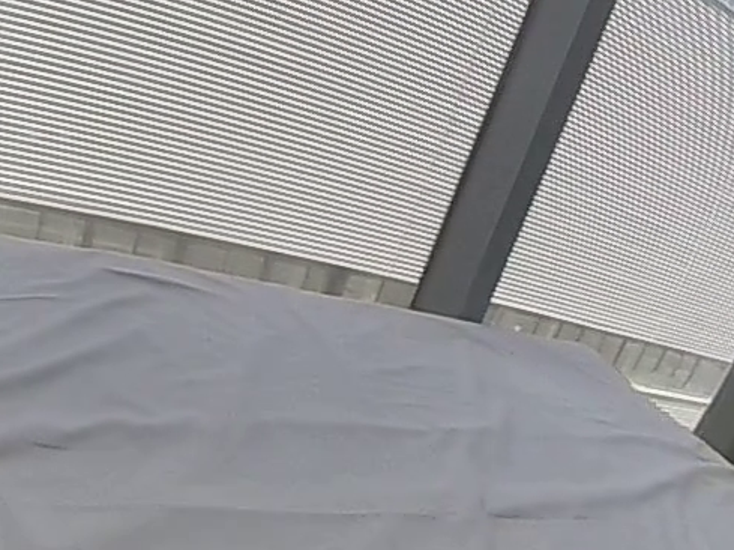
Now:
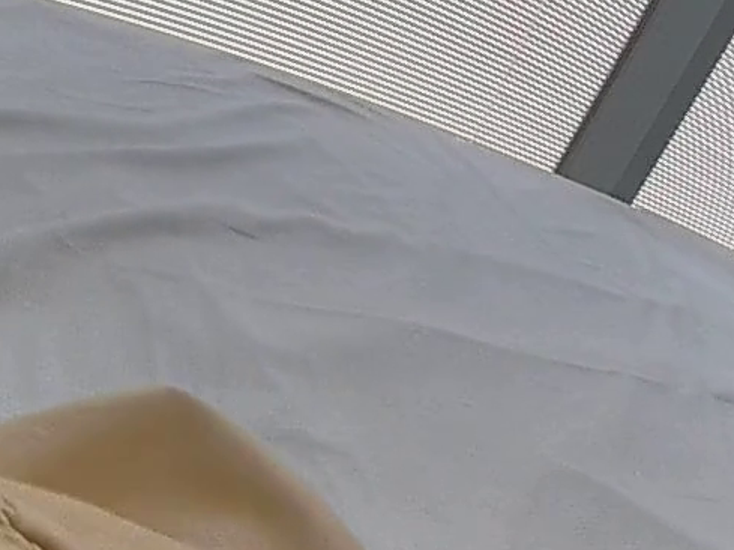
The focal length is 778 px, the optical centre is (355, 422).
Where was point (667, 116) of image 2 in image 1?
[502, 237]
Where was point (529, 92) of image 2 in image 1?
[375, 232]
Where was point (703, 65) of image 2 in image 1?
[529, 187]
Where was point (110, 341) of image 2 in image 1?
out of view
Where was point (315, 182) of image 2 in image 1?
[133, 378]
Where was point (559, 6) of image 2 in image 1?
[390, 153]
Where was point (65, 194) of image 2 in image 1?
out of view
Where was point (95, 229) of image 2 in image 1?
out of view
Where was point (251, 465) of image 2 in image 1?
out of view
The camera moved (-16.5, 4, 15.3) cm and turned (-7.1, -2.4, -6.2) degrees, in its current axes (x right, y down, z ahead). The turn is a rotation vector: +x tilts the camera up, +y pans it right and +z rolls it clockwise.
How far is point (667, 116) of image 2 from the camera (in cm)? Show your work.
Match in image 1: (502, 237)
Lens distortion: too large to triangulate
Depth ~ 133.0 cm
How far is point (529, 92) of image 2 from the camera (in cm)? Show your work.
Match in image 1: (375, 232)
Lens distortion: too large to triangulate
Depth ~ 136.3 cm
